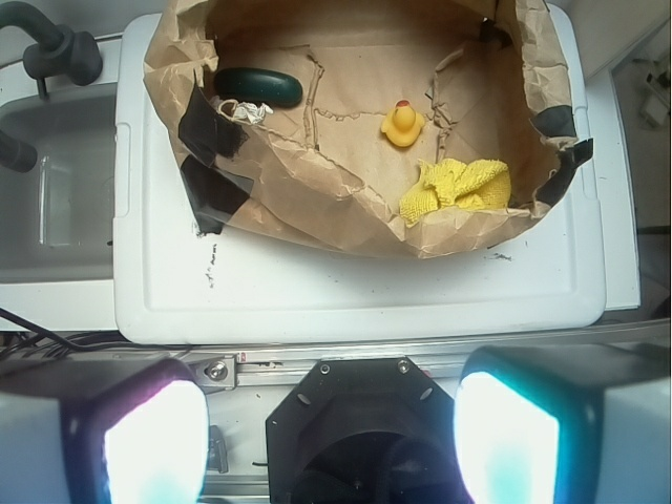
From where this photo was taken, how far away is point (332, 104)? The estimated depth of point (332, 104) from the camera is 29.8 cm.
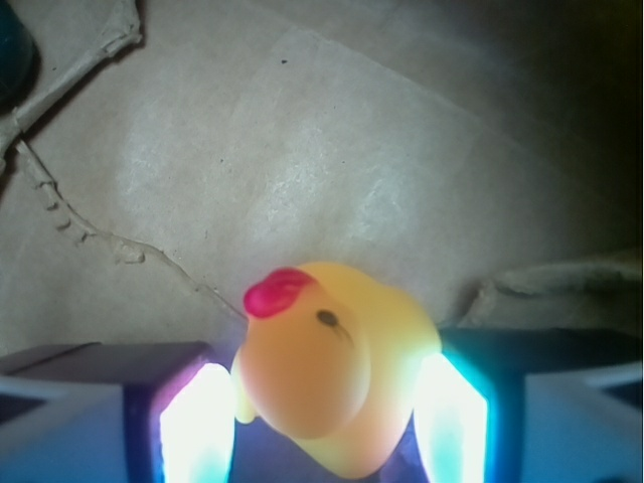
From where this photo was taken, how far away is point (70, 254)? The estimated depth of point (70, 254) from the camera is 7.0 cm.
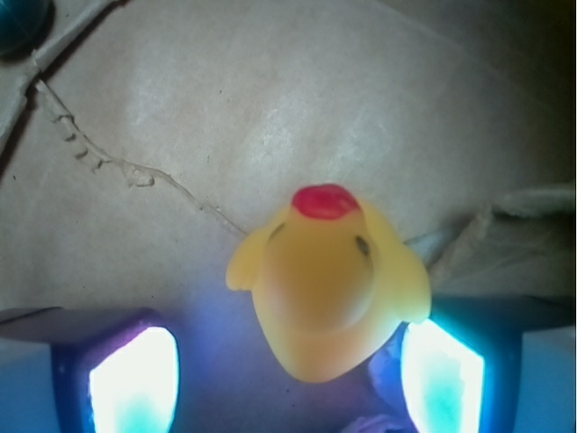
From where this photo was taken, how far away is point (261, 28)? The estimated depth of point (261, 28) from the camera is 6.9 cm.
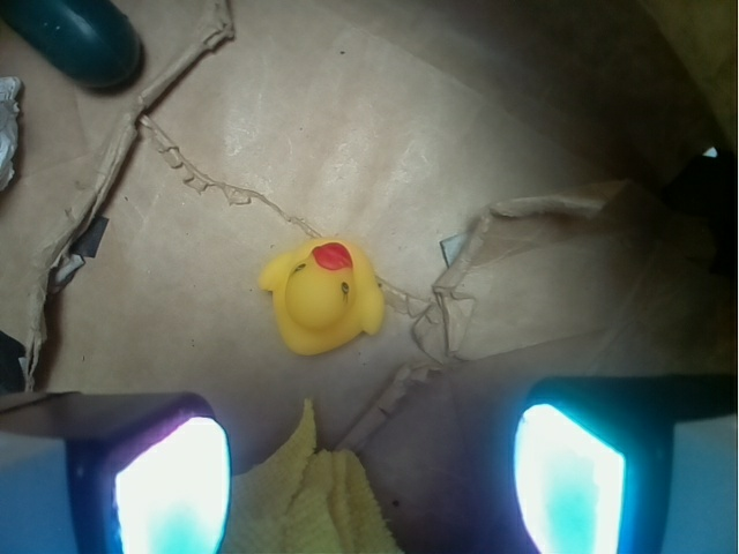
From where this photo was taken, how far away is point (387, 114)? The estimated depth of point (387, 114) from the camera is 11.6 cm.
